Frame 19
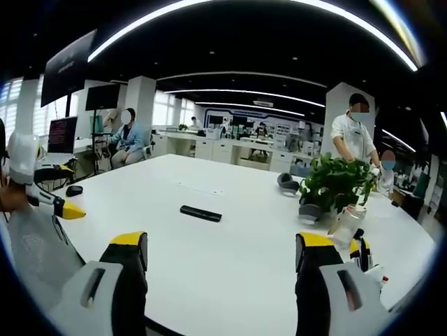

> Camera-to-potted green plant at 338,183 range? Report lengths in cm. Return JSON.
{"value_cm": 43.9}
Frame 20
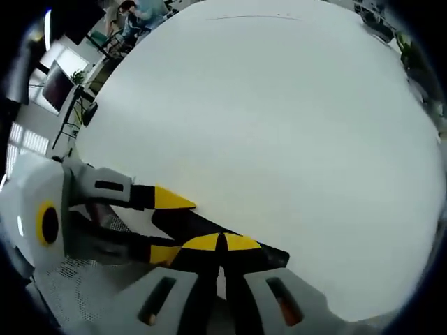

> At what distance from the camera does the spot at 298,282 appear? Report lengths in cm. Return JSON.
{"value_cm": 4.7}
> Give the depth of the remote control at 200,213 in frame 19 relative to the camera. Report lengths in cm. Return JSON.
{"value_cm": 50.2}
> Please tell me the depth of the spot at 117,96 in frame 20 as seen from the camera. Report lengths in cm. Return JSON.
{"value_cm": 31.0}
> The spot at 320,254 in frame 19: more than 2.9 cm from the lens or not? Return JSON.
{"value": true}
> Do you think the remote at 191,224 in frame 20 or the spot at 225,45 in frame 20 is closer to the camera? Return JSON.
{"value": "remote at 191,224 in frame 20"}
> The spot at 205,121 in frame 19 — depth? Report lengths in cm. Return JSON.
{"value_cm": 510.0}
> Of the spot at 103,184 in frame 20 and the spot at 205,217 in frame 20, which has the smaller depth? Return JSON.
{"value": "spot at 103,184 in frame 20"}
